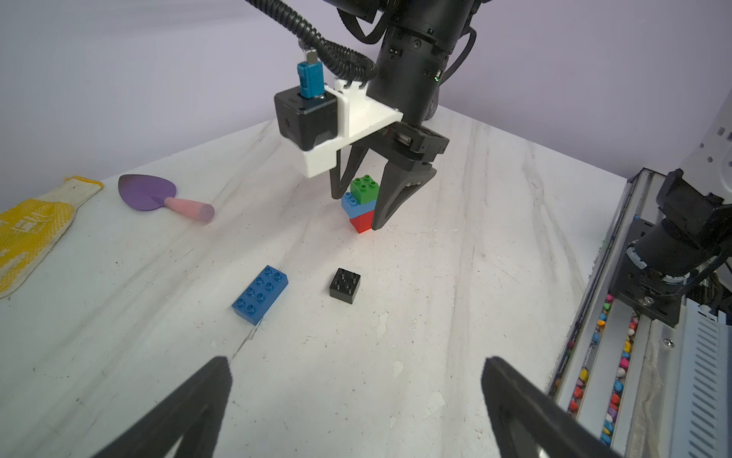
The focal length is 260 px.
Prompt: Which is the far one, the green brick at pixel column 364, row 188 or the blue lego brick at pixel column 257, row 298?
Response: green brick

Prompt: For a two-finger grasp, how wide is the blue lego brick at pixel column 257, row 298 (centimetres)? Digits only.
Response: 3.5

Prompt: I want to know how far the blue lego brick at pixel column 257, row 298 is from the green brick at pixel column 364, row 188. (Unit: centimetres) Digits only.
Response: 19.5

